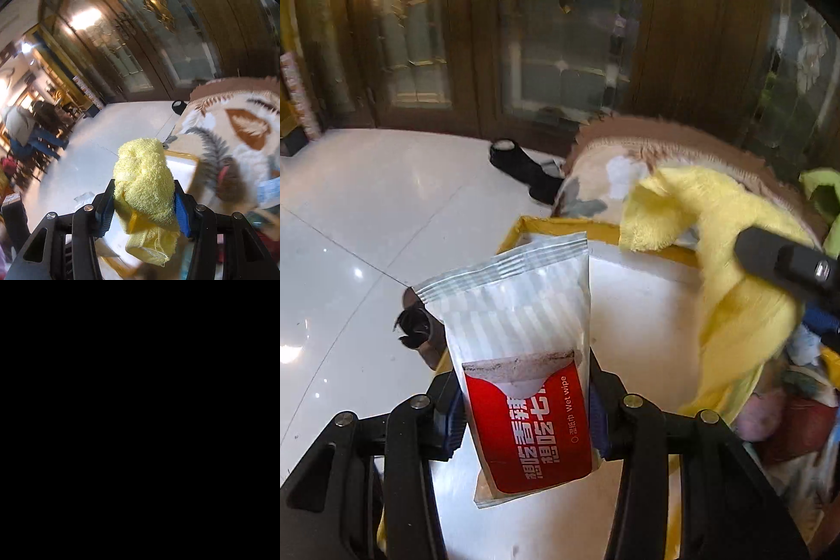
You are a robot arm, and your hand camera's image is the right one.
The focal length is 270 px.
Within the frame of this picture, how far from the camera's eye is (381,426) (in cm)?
6.0

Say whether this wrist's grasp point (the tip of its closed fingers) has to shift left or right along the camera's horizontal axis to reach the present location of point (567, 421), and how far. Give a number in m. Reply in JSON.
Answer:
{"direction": "right", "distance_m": 0.021}

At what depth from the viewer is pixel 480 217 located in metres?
0.818

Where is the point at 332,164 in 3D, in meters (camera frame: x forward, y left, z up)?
(0.992, 1.283, 0.685)

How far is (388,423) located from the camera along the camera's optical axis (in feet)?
0.187

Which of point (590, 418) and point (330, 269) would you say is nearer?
point (590, 418)

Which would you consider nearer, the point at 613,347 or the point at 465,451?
the point at 465,451

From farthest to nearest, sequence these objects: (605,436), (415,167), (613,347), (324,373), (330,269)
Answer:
(415,167) → (330,269) → (324,373) → (613,347) → (605,436)

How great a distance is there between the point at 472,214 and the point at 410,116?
0.894 m

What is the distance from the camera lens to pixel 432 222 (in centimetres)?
79.2

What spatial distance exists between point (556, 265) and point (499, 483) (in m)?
0.087

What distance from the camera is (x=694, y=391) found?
6.84 inches

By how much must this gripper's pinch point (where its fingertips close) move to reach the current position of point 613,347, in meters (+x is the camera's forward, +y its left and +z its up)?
(0.063, -0.058, -0.014)

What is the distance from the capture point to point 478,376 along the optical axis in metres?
0.084

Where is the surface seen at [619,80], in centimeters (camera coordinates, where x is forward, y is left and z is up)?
(72.3, -23.4, 69.5)

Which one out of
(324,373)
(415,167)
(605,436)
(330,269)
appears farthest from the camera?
(415,167)

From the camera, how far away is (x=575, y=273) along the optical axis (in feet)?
0.309

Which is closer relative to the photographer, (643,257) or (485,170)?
(643,257)

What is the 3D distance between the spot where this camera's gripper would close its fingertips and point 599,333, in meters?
0.083

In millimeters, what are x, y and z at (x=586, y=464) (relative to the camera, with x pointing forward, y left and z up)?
(81, -12, -68)

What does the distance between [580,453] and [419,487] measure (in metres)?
0.060

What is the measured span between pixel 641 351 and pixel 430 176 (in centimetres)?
105.1

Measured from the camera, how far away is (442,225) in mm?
786

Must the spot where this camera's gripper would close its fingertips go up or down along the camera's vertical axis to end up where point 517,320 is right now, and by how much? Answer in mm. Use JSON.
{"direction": "up", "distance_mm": 22}

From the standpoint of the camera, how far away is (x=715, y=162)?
361 millimetres

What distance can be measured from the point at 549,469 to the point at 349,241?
3.271ft

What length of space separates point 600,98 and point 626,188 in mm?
766
